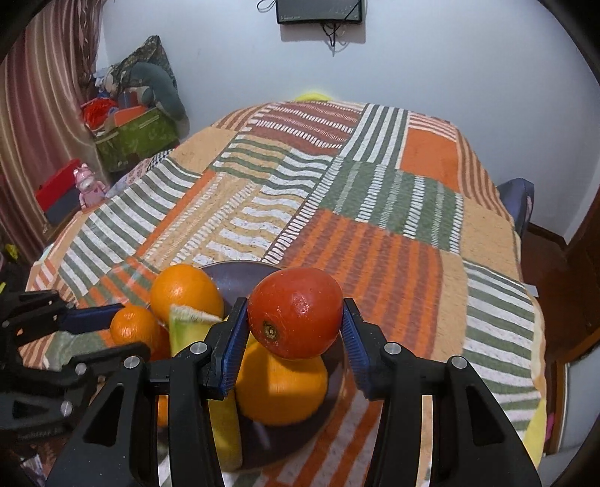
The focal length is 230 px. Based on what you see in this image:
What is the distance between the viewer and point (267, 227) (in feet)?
0.904

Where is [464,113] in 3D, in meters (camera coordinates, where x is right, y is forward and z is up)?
(0.871, 0.784, 0.689)

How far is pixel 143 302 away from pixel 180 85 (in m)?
1.558

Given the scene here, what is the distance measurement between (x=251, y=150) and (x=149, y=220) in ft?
0.689

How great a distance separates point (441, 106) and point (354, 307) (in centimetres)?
125.3

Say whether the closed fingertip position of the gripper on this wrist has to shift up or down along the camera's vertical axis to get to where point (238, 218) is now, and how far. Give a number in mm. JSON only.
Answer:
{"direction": "up", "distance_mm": 76}

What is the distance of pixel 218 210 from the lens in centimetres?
30.7

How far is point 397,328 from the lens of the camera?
18.4 centimetres

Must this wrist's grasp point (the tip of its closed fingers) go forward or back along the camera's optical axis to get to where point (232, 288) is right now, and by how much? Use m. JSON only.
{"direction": "forward", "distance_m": 0.084}

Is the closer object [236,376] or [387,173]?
[236,376]

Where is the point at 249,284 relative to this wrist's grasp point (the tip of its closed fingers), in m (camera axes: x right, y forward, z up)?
(-0.043, 0.086, 0.002)

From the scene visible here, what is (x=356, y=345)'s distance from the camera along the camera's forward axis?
0.083m

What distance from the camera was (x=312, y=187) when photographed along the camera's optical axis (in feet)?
1.058

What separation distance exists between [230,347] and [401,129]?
50.1 cm

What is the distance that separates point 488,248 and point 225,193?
0.401 metres

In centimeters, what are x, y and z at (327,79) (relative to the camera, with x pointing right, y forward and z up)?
(17.3, 93.8, 85.3)

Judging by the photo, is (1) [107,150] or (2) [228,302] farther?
(1) [107,150]

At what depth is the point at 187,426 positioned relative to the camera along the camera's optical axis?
4.2cm

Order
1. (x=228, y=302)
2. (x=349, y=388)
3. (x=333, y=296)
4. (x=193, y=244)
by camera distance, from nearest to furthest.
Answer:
(x=333, y=296)
(x=349, y=388)
(x=228, y=302)
(x=193, y=244)

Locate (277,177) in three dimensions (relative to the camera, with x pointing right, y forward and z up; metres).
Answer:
(-0.025, 0.349, 0.111)

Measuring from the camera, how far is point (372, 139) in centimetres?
38.9

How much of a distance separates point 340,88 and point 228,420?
127.6 centimetres

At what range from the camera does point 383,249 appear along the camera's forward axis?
0.835ft

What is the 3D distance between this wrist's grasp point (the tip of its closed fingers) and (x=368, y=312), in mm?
98

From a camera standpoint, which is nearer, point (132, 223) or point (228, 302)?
point (228, 302)

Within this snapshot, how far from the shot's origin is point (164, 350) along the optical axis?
0.431ft

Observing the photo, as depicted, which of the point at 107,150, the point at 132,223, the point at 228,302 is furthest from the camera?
the point at 107,150
